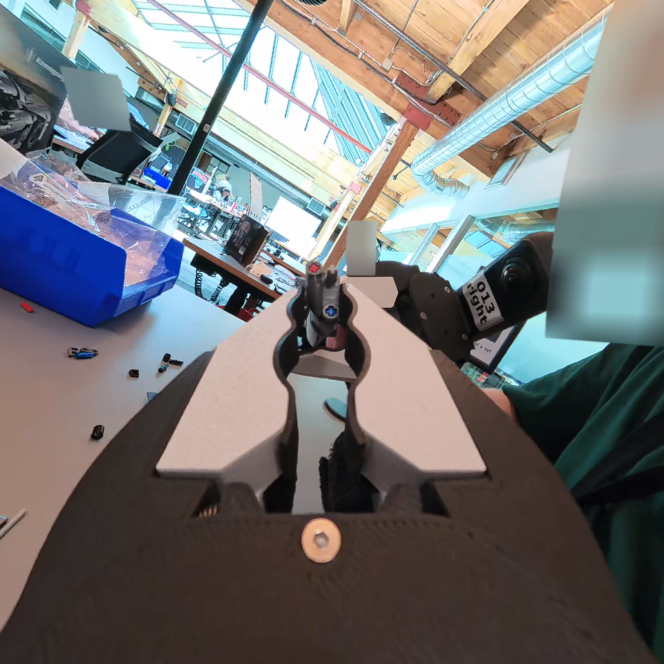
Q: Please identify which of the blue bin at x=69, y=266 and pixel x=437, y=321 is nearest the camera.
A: pixel x=437, y=321
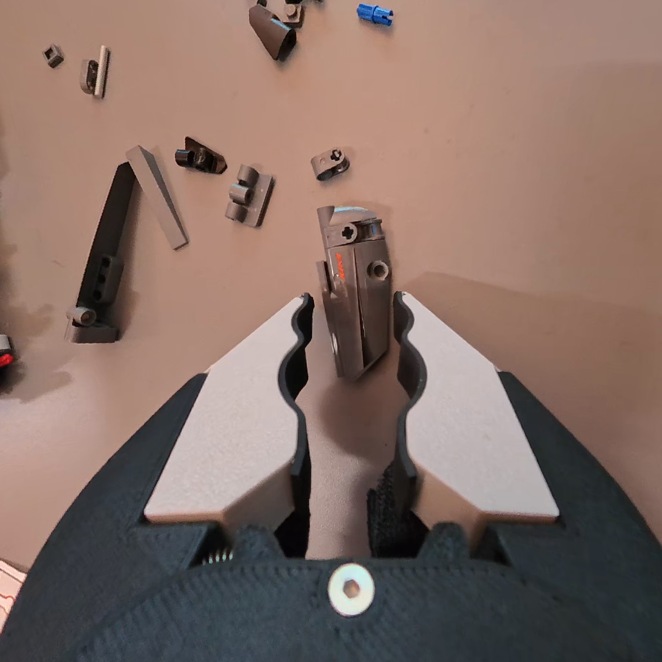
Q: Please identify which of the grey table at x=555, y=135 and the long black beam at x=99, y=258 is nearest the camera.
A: the grey table
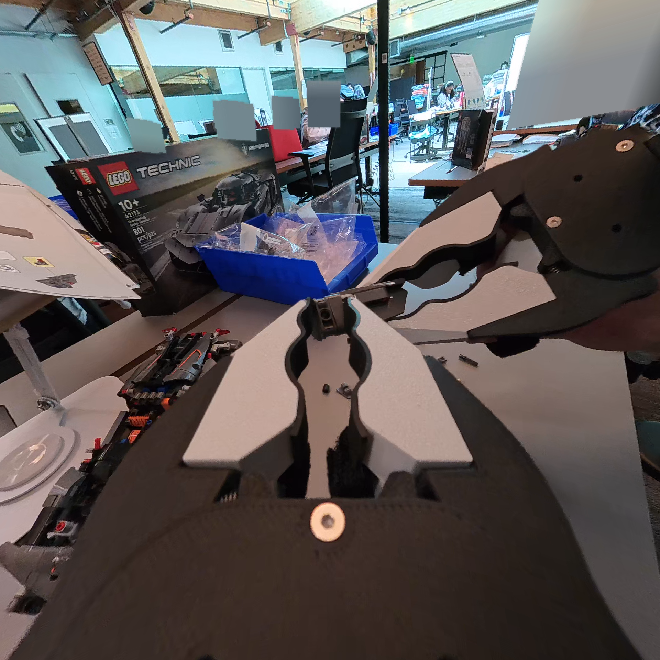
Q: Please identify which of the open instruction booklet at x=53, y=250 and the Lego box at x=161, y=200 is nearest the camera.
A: the open instruction booklet
